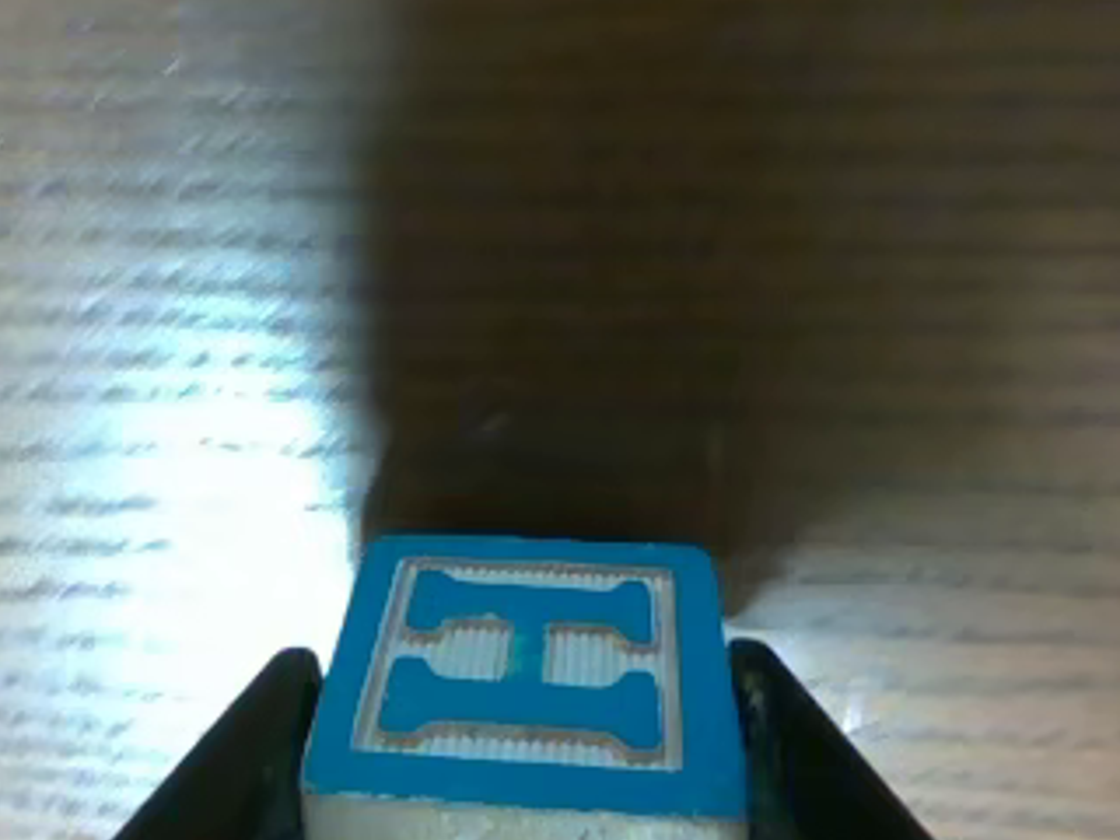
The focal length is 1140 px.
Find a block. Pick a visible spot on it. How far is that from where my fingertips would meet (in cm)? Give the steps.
Where the fingertips would meet: at (501, 745), depth ~ 9.5 cm
Block: at (526, 768), depth ~ 7.5 cm
Ahead = object depth - fingertip depth = 7.5 - 9.5 = -2.0 cm
Right of the fingertips ~ 0.2 cm
Down from the fingertips ~ -0.6 cm
Total distance = sqrt(ahead**2 + right**2 + down**2) = sqrt((-2.0)**2 + 0.2**2 + (-0.6)**2) = 2.1 cm
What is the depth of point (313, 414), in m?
0.102
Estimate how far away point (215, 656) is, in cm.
11.0
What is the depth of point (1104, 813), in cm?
10.8
